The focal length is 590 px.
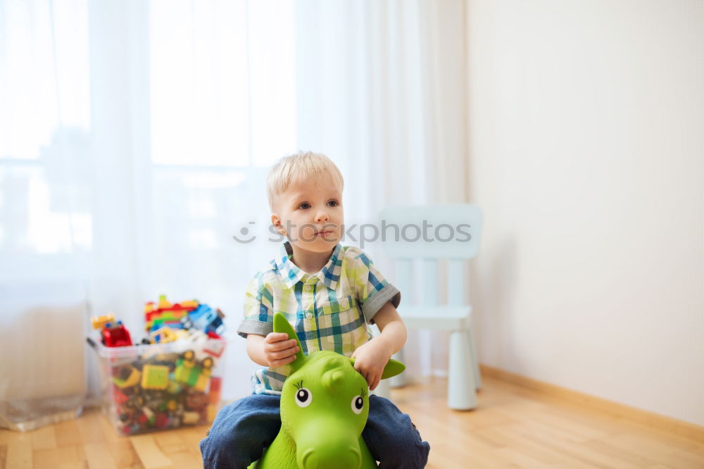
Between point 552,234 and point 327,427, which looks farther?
point 552,234

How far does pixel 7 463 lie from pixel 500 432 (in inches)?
47.8

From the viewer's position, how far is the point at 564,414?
67.5 inches

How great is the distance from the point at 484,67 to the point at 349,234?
81cm

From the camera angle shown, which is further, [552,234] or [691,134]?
[552,234]

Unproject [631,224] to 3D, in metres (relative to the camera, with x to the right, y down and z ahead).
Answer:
(0.77, -0.03, 1.63)

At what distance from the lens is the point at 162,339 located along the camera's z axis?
5.43ft

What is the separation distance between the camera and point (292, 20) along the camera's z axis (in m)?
2.01

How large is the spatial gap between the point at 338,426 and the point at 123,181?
4.12 ft

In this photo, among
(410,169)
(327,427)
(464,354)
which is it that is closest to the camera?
(327,427)

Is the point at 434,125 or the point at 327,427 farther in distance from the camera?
the point at 434,125

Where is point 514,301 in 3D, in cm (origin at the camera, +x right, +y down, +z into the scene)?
(57, 24, 206)

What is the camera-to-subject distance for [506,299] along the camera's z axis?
2.09 m

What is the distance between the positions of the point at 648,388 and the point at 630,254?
364 millimetres

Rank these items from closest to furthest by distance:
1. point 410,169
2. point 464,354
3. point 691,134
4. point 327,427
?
point 327,427
point 691,134
point 464,354
point 410,169

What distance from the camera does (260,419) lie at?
38.2 inches

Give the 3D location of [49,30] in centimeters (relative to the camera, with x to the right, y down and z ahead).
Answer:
(-87, -59, 169)

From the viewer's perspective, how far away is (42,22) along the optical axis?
1.69 meters

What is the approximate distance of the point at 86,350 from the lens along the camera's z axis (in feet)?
5.89

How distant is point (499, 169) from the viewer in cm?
213

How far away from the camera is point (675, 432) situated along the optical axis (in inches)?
59.3

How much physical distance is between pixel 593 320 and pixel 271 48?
1.34 m

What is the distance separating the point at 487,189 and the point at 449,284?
411 millimetres
